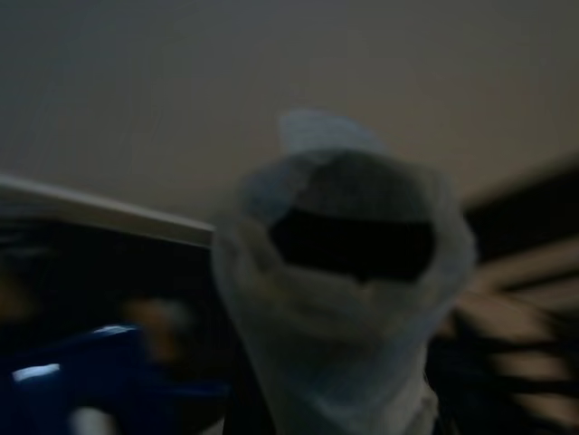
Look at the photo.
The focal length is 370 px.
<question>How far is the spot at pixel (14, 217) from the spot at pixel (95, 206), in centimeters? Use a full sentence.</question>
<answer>Measured point to point, the spot at pixel (14, 217) and the spot at pixel (95, 206) are 11.6 centimeters apart.</answer>
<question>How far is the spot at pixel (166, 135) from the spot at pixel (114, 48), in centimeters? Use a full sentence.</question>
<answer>Measured point to point, the spot at pixel (166, 135) and the spot at pixel (114, 48) are 14.1 centimeters apart.</answer>
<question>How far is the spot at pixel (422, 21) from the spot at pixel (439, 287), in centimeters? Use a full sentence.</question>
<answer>Measured point to point, the spot at pixel (422, 21) and the spot at pixel (439, 287) are 39.4 centimeters apart.</answer>
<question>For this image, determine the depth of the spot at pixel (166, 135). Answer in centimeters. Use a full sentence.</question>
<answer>The spot at pixel (166, 135) lies at roughly 50.7 centimeters from the camera.</answer>
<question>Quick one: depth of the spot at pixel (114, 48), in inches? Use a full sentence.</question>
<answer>From the viewpoint of this photo, the spot at pixel (114, 48) is 15.0 inches away.</answer>
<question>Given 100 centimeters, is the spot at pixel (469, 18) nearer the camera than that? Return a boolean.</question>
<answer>true</answer>
